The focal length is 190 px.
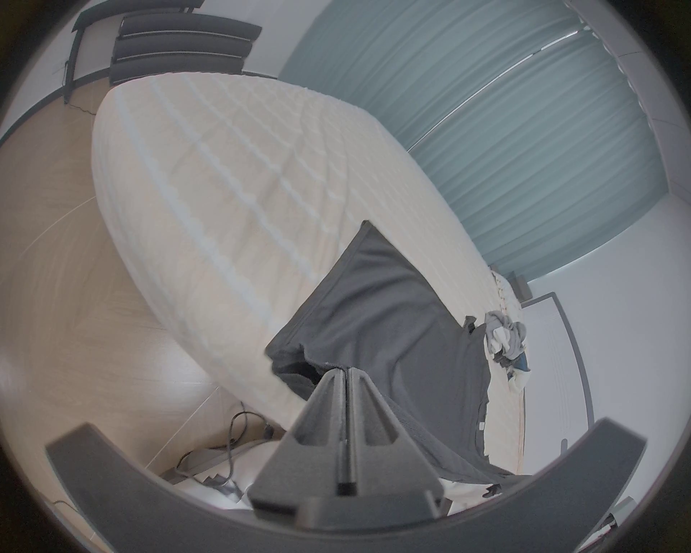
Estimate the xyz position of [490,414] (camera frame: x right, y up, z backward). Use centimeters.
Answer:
(46.3, -44.1, -41.2)

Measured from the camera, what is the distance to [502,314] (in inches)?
25.29

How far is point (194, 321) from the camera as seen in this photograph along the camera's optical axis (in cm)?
14.7

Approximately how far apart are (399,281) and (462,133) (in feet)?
5.295

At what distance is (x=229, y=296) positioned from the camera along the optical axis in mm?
162

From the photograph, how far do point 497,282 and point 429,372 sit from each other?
4.675 feet

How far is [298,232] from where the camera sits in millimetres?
243

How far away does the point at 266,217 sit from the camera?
0.219 meters

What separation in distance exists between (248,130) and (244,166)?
4.27 inches

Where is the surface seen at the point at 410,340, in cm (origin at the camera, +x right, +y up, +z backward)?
(10.8, -10.5, -29.0)

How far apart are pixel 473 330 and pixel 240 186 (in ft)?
2.226

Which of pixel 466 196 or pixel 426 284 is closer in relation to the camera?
pixel 426 284

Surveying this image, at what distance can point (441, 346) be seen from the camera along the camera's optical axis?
1.138ft

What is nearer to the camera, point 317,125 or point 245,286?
point 245,286

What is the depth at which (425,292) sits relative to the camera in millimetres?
381

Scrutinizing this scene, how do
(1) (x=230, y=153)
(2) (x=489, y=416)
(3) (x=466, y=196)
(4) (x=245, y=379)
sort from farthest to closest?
(3) (x=466, y=196)
(2) (x=489, y=416)
(1) (x=230, y=153)
(4) (x=245, y=379)

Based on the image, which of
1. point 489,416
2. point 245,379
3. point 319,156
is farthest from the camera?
point 489,416

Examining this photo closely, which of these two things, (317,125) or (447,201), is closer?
(317,125)

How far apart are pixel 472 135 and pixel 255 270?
179.6cm

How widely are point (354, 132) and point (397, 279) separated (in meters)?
0.618

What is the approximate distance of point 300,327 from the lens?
18.9cm

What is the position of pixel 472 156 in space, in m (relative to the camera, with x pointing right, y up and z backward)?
(1.031, 0.967, -1.169)

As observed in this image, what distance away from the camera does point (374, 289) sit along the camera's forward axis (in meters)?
0.283
